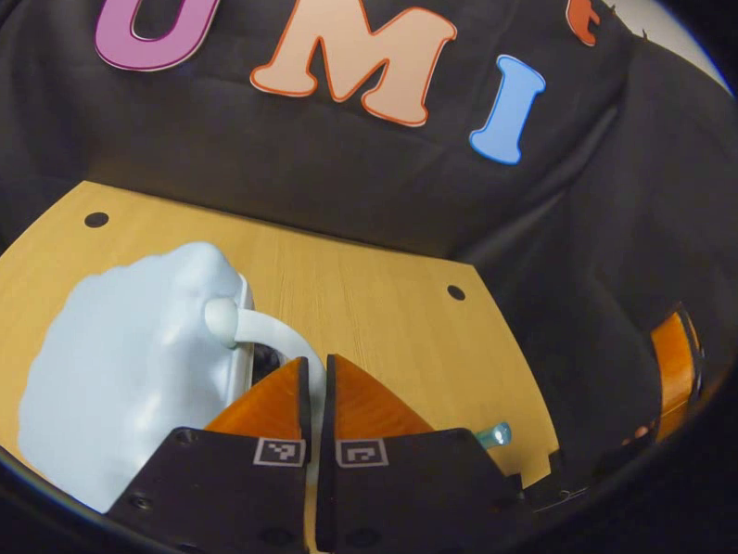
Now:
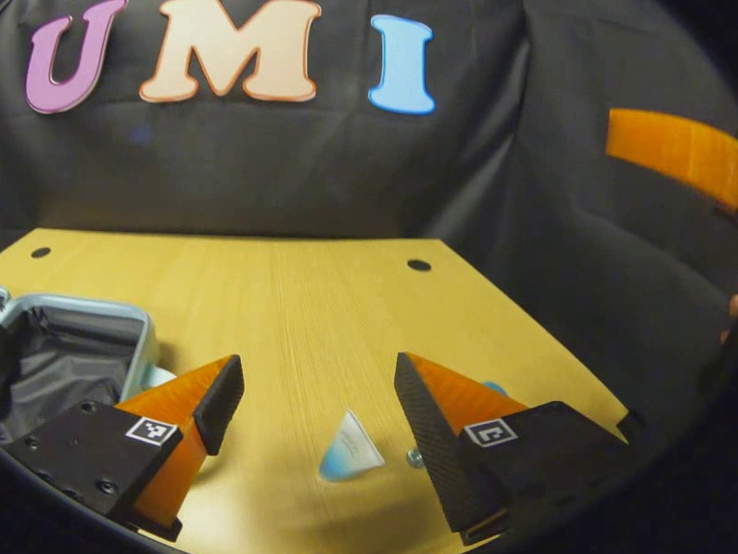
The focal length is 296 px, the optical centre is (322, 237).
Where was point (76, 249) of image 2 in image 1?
[138, 220]
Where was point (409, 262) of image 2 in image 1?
[449, 287]
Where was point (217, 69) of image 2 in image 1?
[341, 72]
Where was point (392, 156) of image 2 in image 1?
[465, 192]
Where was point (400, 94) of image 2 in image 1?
[497, 141]
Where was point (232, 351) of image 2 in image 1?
[315, 361]
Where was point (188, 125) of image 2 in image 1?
[294, 122]
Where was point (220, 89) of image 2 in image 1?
[338, 95]
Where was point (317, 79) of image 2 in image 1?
[431, 108]
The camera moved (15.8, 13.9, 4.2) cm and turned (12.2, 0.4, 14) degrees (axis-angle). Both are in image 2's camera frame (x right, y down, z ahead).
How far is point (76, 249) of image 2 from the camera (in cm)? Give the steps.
In image 1: (138, 220)
Lens distortion: too large to triangulate
Depth ~ 47.8 cm
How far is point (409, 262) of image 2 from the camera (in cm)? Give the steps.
In image 1: (449, 287)
Lens distortion: too large to triangulate
Depth ~ 59.2 cm
